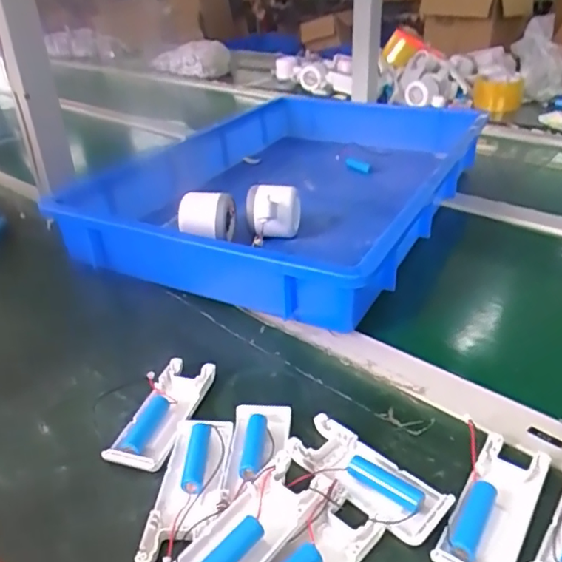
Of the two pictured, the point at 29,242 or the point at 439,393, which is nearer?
the point at 439,393

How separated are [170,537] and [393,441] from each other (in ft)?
0.52

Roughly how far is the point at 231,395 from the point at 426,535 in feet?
0.58

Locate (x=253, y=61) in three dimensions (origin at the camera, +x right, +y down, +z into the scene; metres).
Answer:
(-0.082, -0.652, 1.609)

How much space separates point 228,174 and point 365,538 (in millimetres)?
604

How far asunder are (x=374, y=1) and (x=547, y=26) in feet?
1.23

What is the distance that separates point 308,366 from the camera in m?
0.45

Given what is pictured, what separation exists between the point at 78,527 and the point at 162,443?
75 millimetres

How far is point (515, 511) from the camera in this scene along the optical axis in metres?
0.33

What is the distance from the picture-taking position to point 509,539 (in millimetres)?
313

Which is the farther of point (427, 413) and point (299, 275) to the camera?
point (299, 275)

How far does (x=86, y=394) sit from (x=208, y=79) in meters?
1.13

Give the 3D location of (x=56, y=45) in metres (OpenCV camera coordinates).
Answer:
(-0.775, -0.814, 1.875)

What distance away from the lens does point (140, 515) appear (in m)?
0.33

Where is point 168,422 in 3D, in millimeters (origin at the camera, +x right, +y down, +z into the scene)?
(-81, 102, 391)

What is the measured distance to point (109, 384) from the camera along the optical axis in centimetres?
44.0

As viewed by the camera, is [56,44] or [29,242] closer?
[29,242]

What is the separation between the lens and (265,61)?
1552 mm

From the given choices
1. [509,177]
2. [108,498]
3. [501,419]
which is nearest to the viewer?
[108,498]

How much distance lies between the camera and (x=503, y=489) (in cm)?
33.5

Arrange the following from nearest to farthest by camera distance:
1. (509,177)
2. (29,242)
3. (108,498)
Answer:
(108,498) → (29,242) → (509,177)

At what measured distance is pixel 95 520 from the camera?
32.9 cm

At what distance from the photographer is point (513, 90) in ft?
3.52
